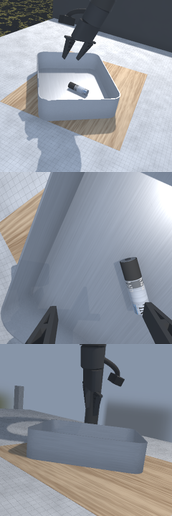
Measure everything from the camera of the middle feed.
The point at <107, 330> closer than the battery seen at <134, 284>?
Answer: No.
what is distance of the bin seen at <92, 251> to the camera
[m] Roughly is fine. Answer in a sentence.
Answer: The camera is 0.21m from the bin seen at <92, 251>.
how far is it the point at <19, 334> to the battery seen at <134, 284>
[m] Roughly is fine. Answer in a sentence.
Answer: That's roughly 0.17m.
What's the distance to the point at <100, 337> from the camera position, in m? Roughly is fine. Tell me briefly.
Answer: Somewhere near 0.23m.
I'd like to know which is nearer the camera: the point at <48, 214> or the point at <19, 334>. Answer in a sentence.
Answer: The closer one is the point at <48, 214>.
